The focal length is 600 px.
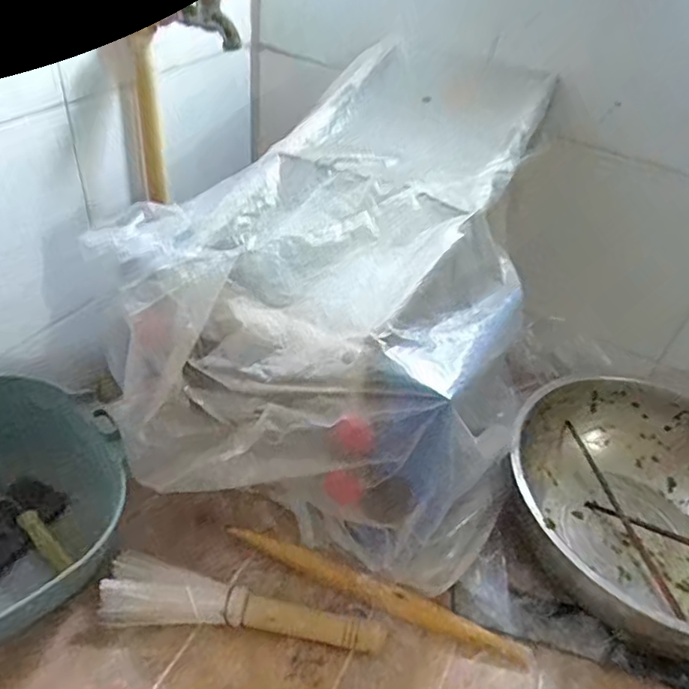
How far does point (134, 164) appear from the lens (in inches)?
28.87

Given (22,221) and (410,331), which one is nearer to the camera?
(410,331)

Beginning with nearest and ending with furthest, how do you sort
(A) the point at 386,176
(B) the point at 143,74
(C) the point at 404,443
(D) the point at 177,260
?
(C) the point at 404,443 → (D) the point at 177,260 → (A) the point at 386,176 → (B) the point at 143,74

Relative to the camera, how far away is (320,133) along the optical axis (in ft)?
2.07

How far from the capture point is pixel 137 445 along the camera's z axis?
524 mm

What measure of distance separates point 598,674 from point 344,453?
0.32 m

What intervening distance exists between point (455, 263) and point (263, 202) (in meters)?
0.19

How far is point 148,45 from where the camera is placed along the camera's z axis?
25.71 inches

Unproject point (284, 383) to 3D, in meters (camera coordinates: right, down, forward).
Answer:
(-0.049, 0.032, 0.488)

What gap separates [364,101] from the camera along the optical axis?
659 mm

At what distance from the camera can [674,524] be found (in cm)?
67.5

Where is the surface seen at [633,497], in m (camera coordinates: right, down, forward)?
(0.336, 0.179, 0.693)

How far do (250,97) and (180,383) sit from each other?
0.52m

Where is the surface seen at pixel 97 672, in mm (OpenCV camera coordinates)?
(-209, 277, 503)

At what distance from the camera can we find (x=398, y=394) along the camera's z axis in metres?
0.45

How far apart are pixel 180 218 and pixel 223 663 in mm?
404

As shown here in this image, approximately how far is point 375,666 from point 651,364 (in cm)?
57.0

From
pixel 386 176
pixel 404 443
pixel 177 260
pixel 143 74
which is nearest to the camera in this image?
pixel 404 443

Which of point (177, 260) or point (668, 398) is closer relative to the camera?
point (177, 260)

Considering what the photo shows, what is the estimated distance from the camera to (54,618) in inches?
21.07

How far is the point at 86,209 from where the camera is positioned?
70.0 cm

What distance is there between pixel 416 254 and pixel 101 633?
43.2 centimetres

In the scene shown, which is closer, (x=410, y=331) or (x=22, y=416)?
(x=410, y=331)
